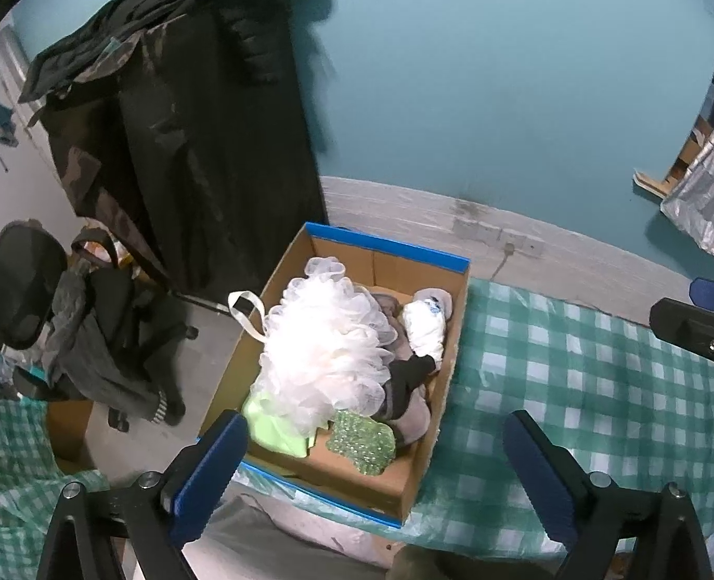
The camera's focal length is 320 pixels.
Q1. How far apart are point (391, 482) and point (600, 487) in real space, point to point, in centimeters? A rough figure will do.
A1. 33 centimeters

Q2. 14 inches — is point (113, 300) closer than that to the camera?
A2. No

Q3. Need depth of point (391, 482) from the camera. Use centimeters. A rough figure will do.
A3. 33 centimeters

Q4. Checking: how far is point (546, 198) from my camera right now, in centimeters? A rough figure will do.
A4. 84 centimeters

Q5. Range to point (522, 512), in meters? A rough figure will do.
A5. 0.28 meters

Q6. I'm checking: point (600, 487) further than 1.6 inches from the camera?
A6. Yes

